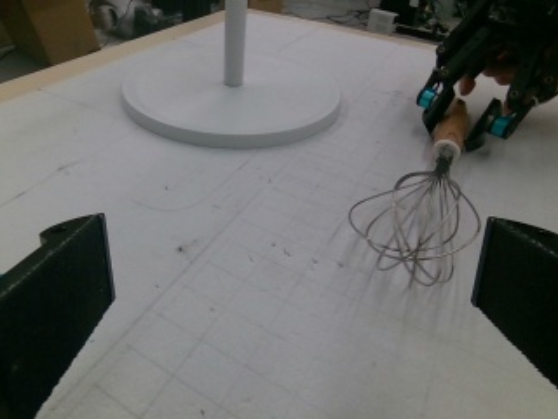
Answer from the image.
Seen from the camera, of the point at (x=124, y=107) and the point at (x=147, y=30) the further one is the point at (x=147, y=30).
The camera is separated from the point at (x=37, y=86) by 35cm.
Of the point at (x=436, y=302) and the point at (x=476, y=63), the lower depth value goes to the point at (x=436, y=302).
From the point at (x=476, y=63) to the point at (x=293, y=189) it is 21cm.
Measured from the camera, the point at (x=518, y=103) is 30cm away.
